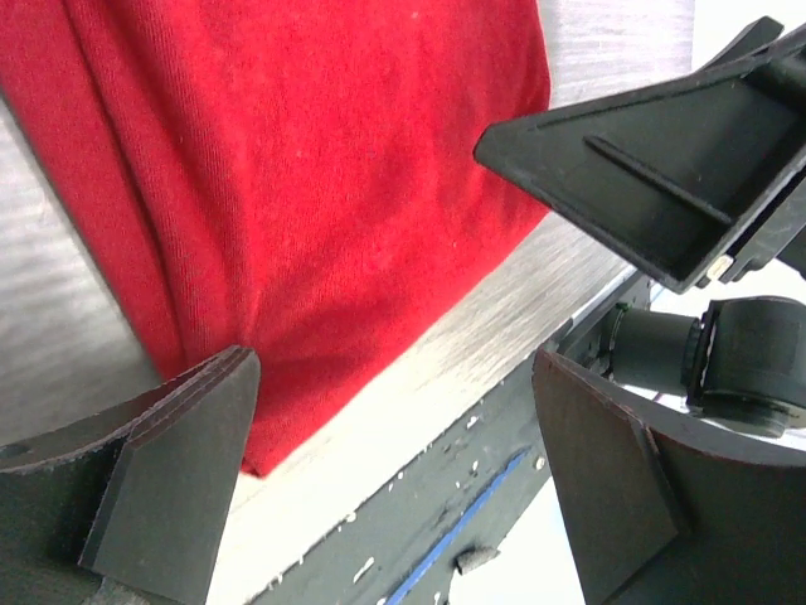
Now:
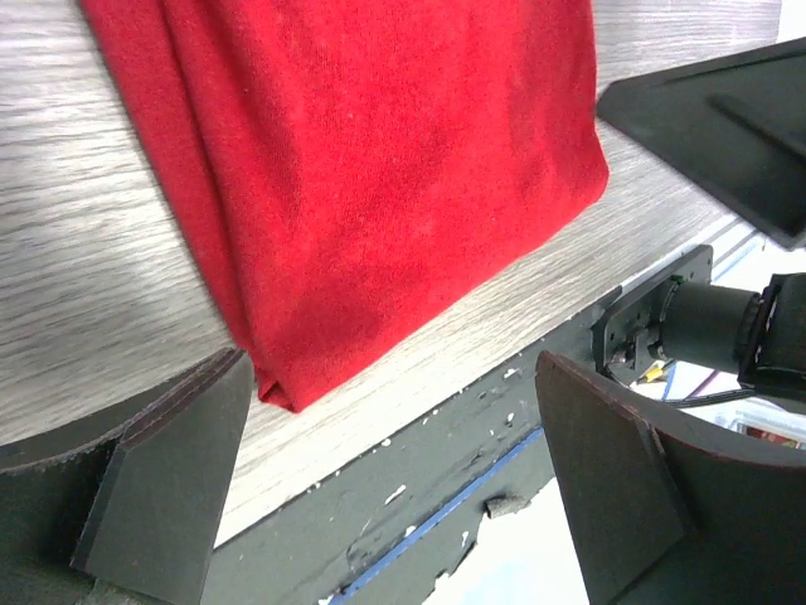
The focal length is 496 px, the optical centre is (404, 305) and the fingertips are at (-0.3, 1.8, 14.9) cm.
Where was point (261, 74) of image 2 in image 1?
[198, 121]
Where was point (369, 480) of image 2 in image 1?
[335, 561]
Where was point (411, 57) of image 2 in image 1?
[360, 85]
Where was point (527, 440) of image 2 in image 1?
[492, 486]
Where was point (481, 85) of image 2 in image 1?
[436, 108]
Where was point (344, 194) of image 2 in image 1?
[295, 240]
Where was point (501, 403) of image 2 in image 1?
[466, 454]
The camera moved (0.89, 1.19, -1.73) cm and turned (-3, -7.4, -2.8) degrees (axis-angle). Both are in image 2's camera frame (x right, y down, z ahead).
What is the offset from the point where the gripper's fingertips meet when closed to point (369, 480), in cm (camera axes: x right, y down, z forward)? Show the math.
Match in image 1: (335, 561)
Lens distortion: small
With the camera's turn undone = (335, 561) rotated by (3, 7.4, 2.8) degrees = (389, 524)
Disparity in y = 524 − 480 = 44 px
Pixels from centre = 524 − 305 = 219 px
Depth = (focal length × move down − pixels from centre × move ahead) / disparity = (496 × 1.19 − 219 × (-1.73)) / 44 = (590.24 − (-378.87)) / 44 = 969.11 / 44 = 22.0 cm
Right of the camera = (x − centre x) × depth / focal length = (369 − 404) × 22.0 / 496 = -1.6 cm
Down from the camera = (y − centre y) × depth / focal length = (480 − 305) × 22.0 / 496 = 7.8 cm
Offset = (right, down, depth) − fingertips = (-1.6, 7.8, 22.0) − (-0.3, 1.8, 14.9) = (-1.3, 6.0, 7.1) cm
Between the fingers? no
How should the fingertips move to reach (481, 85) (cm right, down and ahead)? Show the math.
Match in image 1: (436, 108)
Lens distortion: small
With the camera's turn undone = (436, 108) rotated by (3, 7.4, 2.8) degrees = (513, 77)
Disparity in x = 513 − 481 = 32 px
Pixels from centre = 513 − 404 = 109 px
Depth = (focal length × move right − pixels from centre × move ahead) / disparity = (496 × 0.89 − 109 × (-1.73)) / 32 = (441.44 − (-188.57)) / 32 = 630.01 / 32 = 19.7 cm
Right of the camera = (x − centre x) × depth / focal length = (481 − 404) × 19.7 / 496 = 3.1 cm
Down from the camera = (y − centre y) × depth / focal length = (85 − 305) × 19.7 / 496 = -8.7 cm
Offset = (right, down, depth) − fingertips = (3.1, -8.7, 19.7) − (-0.3, 1.8, 14.9) = (3.4, -10.5, 4.8) cm
Between the fingers? no
